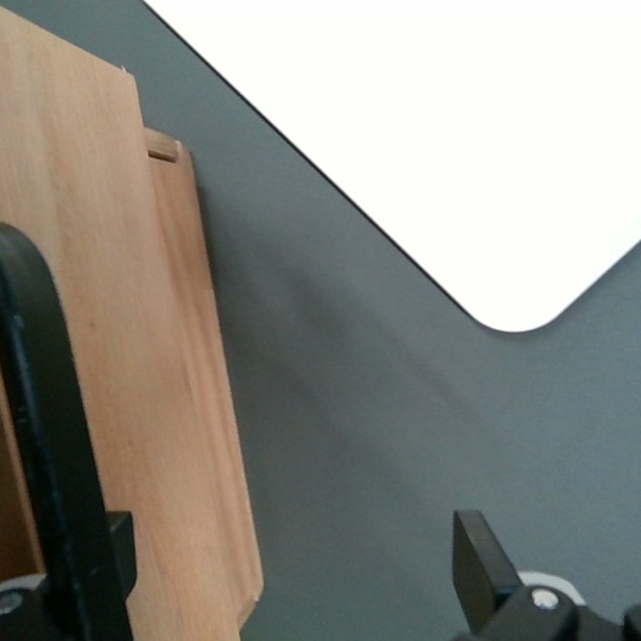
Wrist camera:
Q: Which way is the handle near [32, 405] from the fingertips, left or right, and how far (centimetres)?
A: Best guess: 4.5 cm to the left.
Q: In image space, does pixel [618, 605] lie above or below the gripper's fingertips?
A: In the camera image, pixel [618, 605] is below the gripper's fingertips.
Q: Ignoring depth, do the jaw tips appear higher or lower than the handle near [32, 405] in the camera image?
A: The jaw tips are lower in the camera image.
